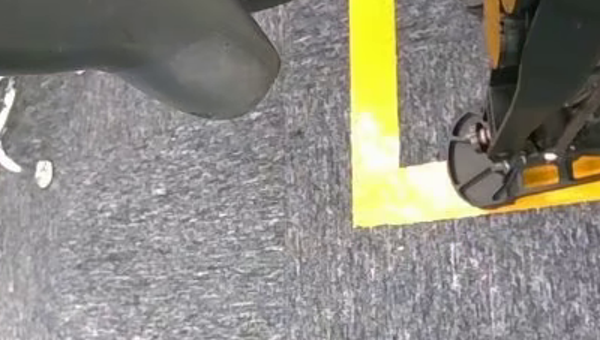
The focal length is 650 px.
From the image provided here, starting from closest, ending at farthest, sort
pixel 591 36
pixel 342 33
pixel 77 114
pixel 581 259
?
pixel 591 36
pixel 581 259
pixel 342 33
pixel 77 114

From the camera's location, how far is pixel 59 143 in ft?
3.127

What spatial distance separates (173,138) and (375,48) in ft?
0.934

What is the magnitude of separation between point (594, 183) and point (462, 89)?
0.139m

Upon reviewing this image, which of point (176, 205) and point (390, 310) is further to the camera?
point (176, 205)

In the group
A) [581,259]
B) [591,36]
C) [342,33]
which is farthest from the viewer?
[342,33]

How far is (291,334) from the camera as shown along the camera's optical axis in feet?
2.015

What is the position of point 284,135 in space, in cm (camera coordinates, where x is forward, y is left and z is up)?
(67.5, 1.7, 3.4)

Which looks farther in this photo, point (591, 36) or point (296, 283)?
point (296, 283)

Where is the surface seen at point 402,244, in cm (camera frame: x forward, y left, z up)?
(56.1, -8.9, -6.6)

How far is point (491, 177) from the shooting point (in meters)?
0.510

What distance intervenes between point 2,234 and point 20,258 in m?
0.077

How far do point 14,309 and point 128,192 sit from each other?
1.023 feet

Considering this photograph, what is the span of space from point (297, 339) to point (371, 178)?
16.8 cm

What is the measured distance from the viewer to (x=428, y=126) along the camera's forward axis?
57.2 centimetres

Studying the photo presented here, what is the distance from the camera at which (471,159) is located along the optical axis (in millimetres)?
524

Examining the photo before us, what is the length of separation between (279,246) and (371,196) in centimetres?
11.4

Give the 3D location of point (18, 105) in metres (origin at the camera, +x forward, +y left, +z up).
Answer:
(1.057, 0.462, 0.105)

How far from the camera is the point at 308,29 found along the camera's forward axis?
68.1 cm

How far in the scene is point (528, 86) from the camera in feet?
1.149

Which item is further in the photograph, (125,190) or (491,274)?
(125,190)

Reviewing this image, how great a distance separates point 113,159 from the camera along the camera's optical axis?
855mm

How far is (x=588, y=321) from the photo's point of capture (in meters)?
0.452
